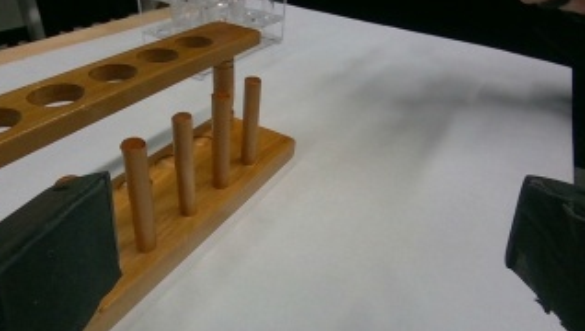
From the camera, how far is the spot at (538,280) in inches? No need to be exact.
3 inches
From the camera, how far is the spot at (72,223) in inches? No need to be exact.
3 inches
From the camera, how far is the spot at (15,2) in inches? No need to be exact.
61 inches
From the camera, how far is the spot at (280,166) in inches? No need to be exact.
11 inches
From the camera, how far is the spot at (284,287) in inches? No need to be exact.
8 inches
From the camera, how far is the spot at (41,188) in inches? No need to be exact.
10 inches
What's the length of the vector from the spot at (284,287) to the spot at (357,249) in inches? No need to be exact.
2 inches
